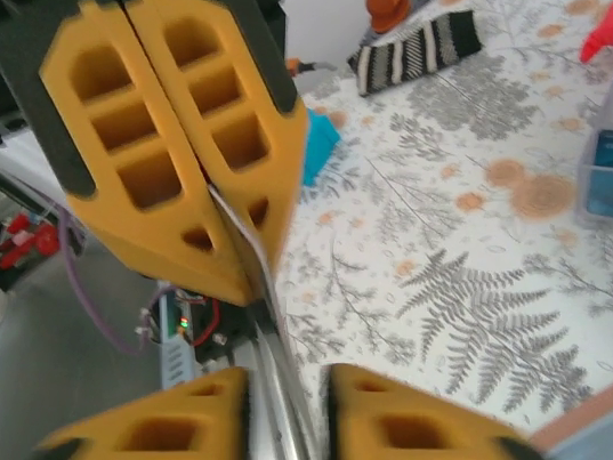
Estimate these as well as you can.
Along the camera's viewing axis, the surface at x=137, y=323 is 54 cm out.
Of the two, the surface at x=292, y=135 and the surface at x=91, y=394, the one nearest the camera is the surface at x=292, y=135.
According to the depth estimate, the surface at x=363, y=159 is 50 cm from the camera.
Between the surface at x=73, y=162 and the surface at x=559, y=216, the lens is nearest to the surface at x=73, y=162.
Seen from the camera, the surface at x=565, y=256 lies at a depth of 33 cm.
